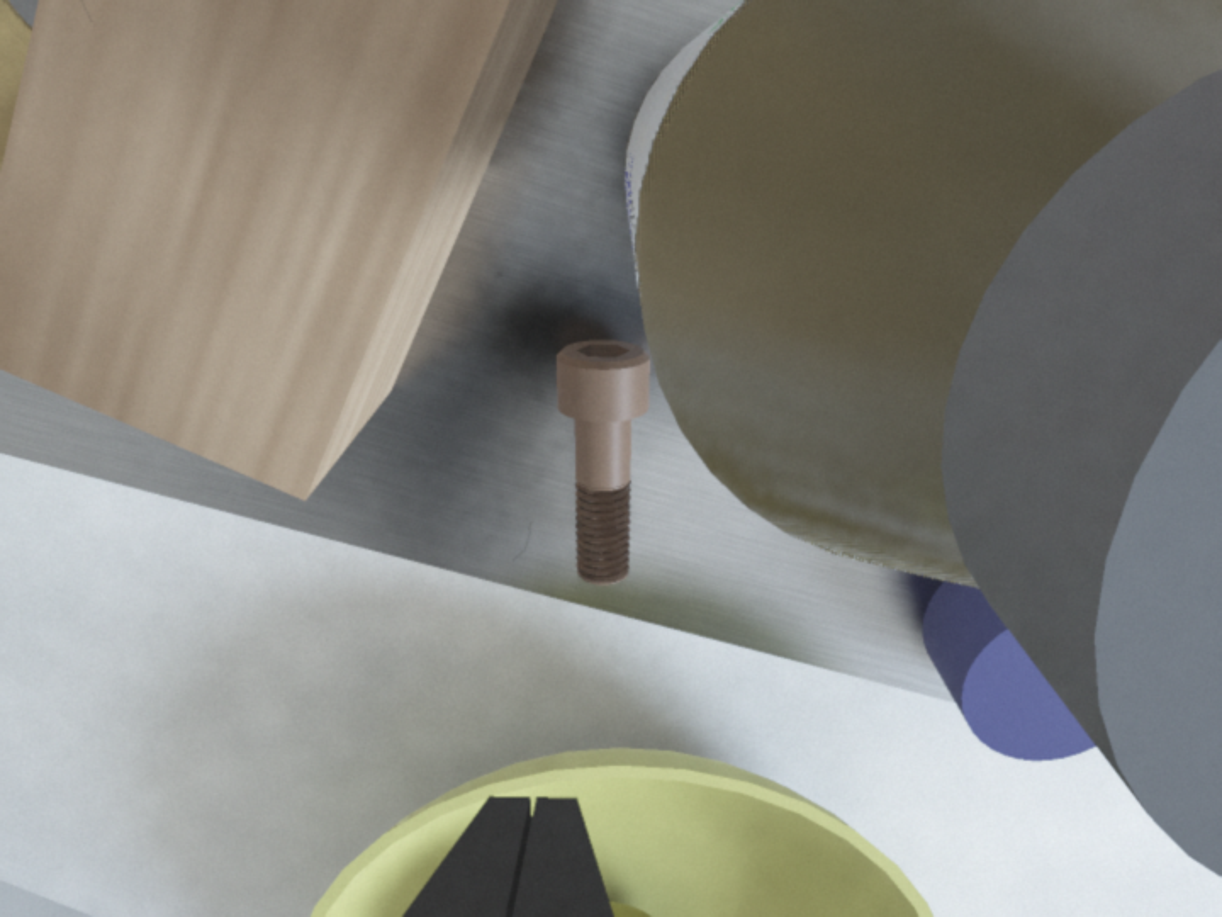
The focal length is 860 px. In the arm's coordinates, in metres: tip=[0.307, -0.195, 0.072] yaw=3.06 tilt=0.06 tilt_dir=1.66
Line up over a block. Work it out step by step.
Block: at (245, 208)
Going straight down, the gripper lands at: (570, 511)
Gap right in the picture ~ -0.040 m
Gap up in the picture ~ 0.072 m
Picture right, in the arm's axes = (cos(yaw), sin(yaw)) = (cos(3.06), sin(3.06)) = (-0.997, 0.082)
Picture up, in the arm's axes = (-sin(yaw), cos(yaw)) = (-0.082, -0.997)
Move = gap right * picture right + gap up * picture up = -0.040 * (-0.997, 0.082) + 0.072 * (-0.082, -0.997) = (0.034, -0.075) m
New position = tip + move = (0.307, -0.195) + (0.034, -0.075) = (0.341, -0.270) m
Distance to move = sqrt(0.034**2 + (-0.075)**2) = 0.082 m
Lined up to begin with (within 0.02 m)? 0.082 >= 0.02, so no
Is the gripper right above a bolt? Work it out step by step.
Bolt: at (603, 447)
Going straight down, the gripper lands at: (570, 511)
Gap right in the picture ~ 0.008 m
Gap up in the picture ~ 0.022 m
Picture right, in the arm's axes = (cos(yaw), sin(yaw)) = (cos(3.06), sin(3.06)) = (-0.997, 0.082)
Picture up, in the arm's axes = (-sin(yaw), cos(yaw)) = (-0.082, -0.997)
Move = gap right * picture right + gap up * picture up = 0.008 * (-0.997, 0.082) + 0.022 * (-0.082, -0.997) = (-0.010, -0.021) m
New position = tip + move = (0.307, -0.195) + (-0.010, -0.021) = (0.297, -0.216) m
Distance to move = sqrt((-0.010)**2 + (-0.021)**2) = 0.023 m
Lined up (within 0.02 m)? 0.023 >= 0.02, so no
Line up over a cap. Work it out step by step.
Cap: at (997, 680)
Going straight down, the gripper lands at: (570, 511)
Gap right in the picture ~ 0.091 m
Gap up in the picture ~ -0.026 m
Picture right, in the arm's axes = (cos(yaw), sin(yaw)) = (cos(3.06), sin(3.06)) = (-0.997, 0.082)
Picture up, in the arm's axes = (-sin(yaw), cos(yaw)) = (-0.082, -0.997)
Move = gap right * picture right + gap up * picture up = 0.091 * (-0.997, 0.082) + (-0.026) * (-0.082, -0.997) = (-0.089, 0.033) m
New position = tip + move = (0.307, -0.195) + (-0.089, 0.033) = (0.218, -0.162) m
Distance to move = sqrt((-0.089)**2 + 0.033**2) = 0.095 m
Lined up to begin with (within 0.02 m)? 0.095 >= 0.02, so no
